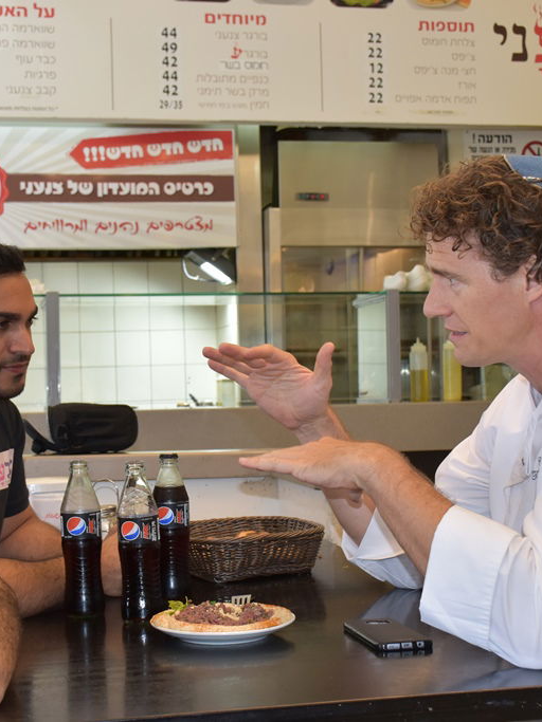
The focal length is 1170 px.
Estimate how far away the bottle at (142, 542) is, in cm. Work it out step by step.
Opposite edges: (133, 463), (144, 621)
Physical span ≈ 24.5 cm
Span in the image = sqrt((144 - 133)^2 + (621 - 463)^2) = 158 px
Distance from the camera = focal length * physical span / span in the image = 1170 * 24.5 / 158 = 181.4 cm
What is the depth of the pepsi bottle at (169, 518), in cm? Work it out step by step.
Opposite edges: (166, 453), (181, 600)
Physical span ≈ 24.5 cm
Span in the image = sqrt((181 - 166)^2 + (600 - 453)^2) = 148 px
Distance from the camera = focal length * physical span / span in the image = 1170 * 24.5 / 148 = 193.7 cm
